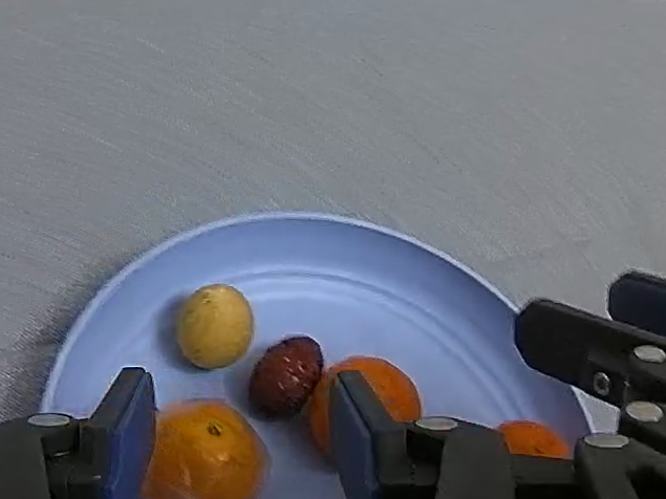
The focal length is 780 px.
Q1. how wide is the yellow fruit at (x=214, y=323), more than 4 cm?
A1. no

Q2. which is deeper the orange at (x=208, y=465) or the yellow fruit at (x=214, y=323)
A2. the yellow fruit

